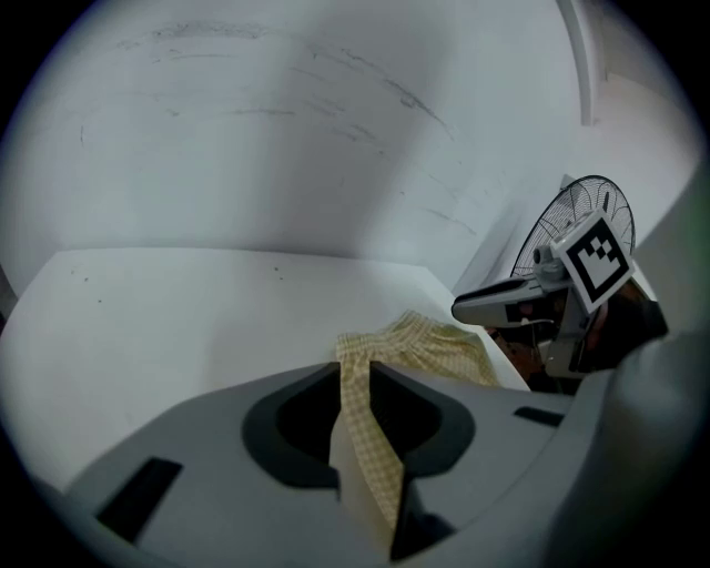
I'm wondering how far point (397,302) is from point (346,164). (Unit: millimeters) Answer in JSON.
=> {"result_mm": 223}
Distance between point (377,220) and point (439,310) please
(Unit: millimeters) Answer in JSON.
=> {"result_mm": 204}
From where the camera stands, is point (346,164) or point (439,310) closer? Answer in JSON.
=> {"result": "point (346,164)"}
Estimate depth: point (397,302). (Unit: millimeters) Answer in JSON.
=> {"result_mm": 267}
